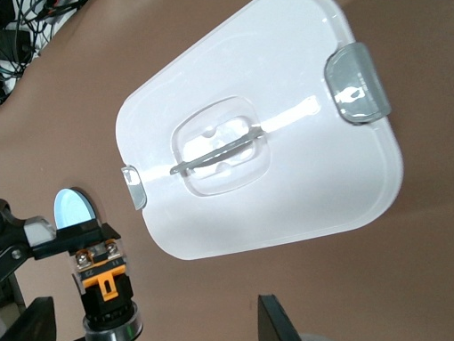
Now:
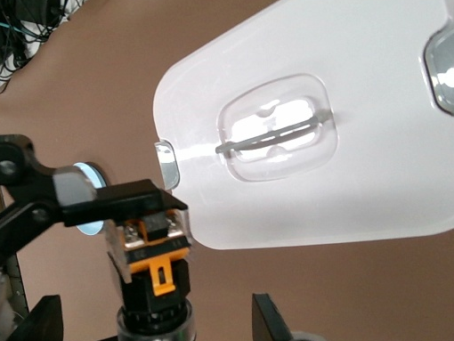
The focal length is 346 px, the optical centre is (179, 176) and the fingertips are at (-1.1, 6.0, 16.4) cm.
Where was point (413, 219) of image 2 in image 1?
[341, 216]
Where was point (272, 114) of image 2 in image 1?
[215, 134]
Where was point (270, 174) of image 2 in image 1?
[221, 187]
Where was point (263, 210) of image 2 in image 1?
[220, 220]
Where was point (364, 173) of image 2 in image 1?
[295, 180]
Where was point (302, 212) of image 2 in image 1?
[251, 219]
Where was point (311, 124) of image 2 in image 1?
[247, 140]
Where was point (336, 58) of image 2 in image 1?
[258, 81]
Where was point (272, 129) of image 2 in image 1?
[217, 147]
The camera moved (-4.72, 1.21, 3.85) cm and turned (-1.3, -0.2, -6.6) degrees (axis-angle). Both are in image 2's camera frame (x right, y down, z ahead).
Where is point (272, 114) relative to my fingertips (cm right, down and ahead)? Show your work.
Same point in image 1: (215, 134)
Lens distortion: small
With the camera's turn undone = (215, 134) rotated by (1.3, 0.2, 6.6) degrees = (221, 131)
Shift in x = 221 - 272 = -51 px
Pixels from centre = 221 - 179 = 42 px
Depth = (focal length · move right - pixels from centre · move ahead) / shift = (346 · (-4.72) - 42 · 3.85) / (-51) = (-1633.12 - 161.7) / (-51) = -1794.82 / (-51) = 35.2 cm
Right of the camera = (x - centre x) · depth / focal length = (272 - 179) · 35.2 / 346 = 9.5 cm
Down from the camera = (y - centre y) · depth / focal length = (114 - 176) · 35.2 / 346 = -6.3 cm
From the fingertips = (right, down, depth) - fingertips = (9.5, -6.3, 35.2) - (-1.1, 6.0, 16.4) = (10.6, -12.3, 18.8) cm
Between the fingers? no
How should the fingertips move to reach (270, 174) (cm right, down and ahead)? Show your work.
Same point in image 1: (221, 187)
Lens distortion: small
With the camera's turn undone = (221, 187) rotated by (1.3, 0.2, 6.6) degrees = (221, 184)
Shift in x = 221 - 270 = -49 px
Pixels from centre = 221 - 179 = 42 px
Depth = (focal length · move right - pixels from centre · move ahead) / shift = (346 · (-4.72) - 42 · 3.85) / (-49) = (-1633.12 - 161.7) / (-49) = -1794.82 / (-49) = 36.6 cm
Right of the camera = (x - centre x) · depth / focal length = (270 - 179) · 36.6 / 346 = 9.6 cm
Down from the camera = (y - centre y) · depth / focal length = (174 - 176) · 36.6 / 346 = -0.2 cm
From the fingertips = (right, down, depth) - fingertips = (9.6, -0.2, 36.6) - (-1.1, 6.0, 16.4) = (10.7, -6.2, 20.2) cm
Between the fingers? no
